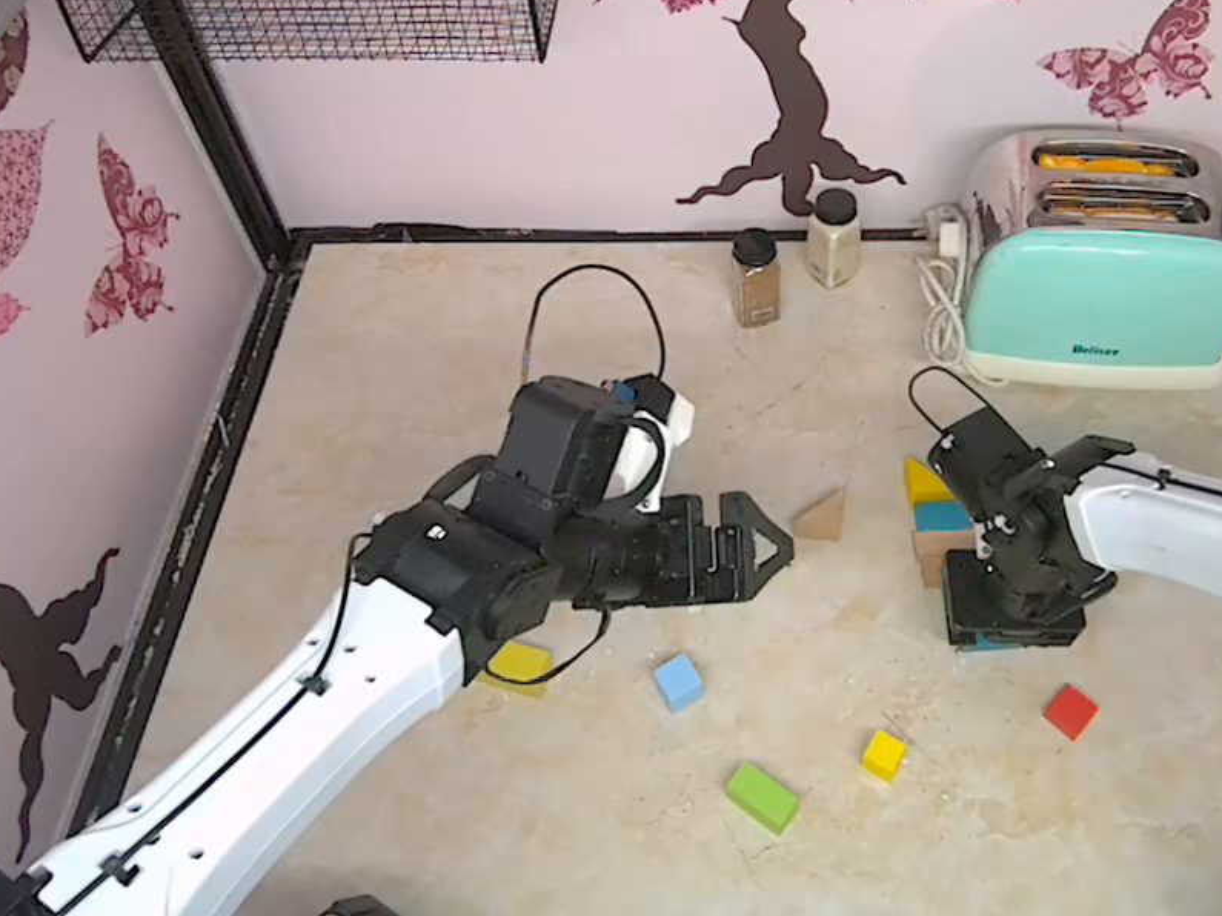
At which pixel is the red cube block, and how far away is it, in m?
(1069, 709), 0.892 m
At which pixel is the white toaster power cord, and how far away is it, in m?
(947, 231), 1.092 m
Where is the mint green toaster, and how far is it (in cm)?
(1099, 260), 99.2 cm
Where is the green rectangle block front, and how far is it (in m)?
(761, 792), 0.846 m
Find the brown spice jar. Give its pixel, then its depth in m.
(760, 286), 1.128 m
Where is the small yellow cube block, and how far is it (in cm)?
(886, 755), 85.9 cm
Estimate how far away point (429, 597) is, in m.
0.53
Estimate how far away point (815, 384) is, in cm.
111.1
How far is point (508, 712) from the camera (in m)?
0.91
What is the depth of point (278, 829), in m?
0.46
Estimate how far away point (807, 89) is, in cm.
115.0
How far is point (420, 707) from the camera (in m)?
0.52
